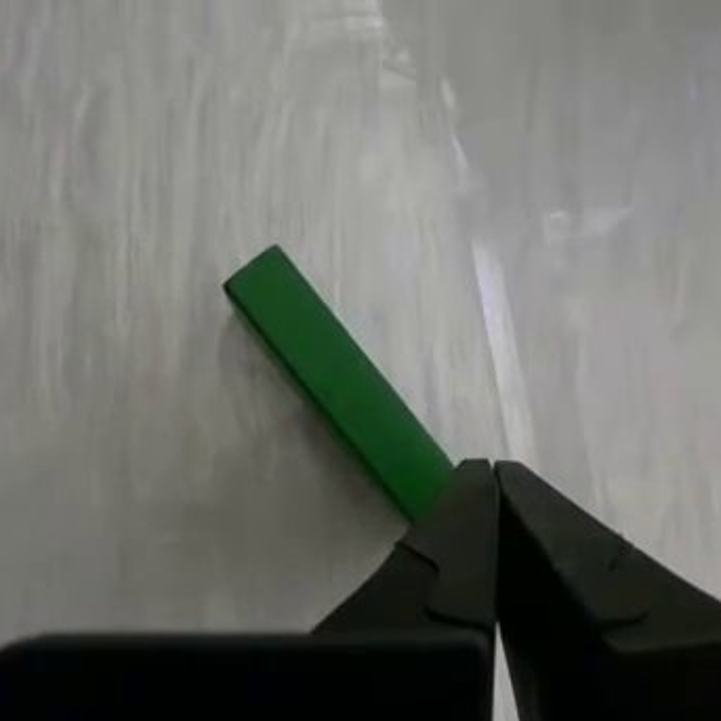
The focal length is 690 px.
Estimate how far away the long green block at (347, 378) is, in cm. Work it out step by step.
Real size ≈ 1.5 cm
Opposite edges: (316, 403), (371, 360)
Size in the image = √((371 − 316)² + (403 − 360)²) = 70 px
Distance from the camera = focal length × real size ÷ size in the image = 690 × 1.5 ÷ 70 = 14.8 cm
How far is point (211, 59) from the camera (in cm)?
17.2
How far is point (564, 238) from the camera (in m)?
0.178
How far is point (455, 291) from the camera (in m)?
0.172
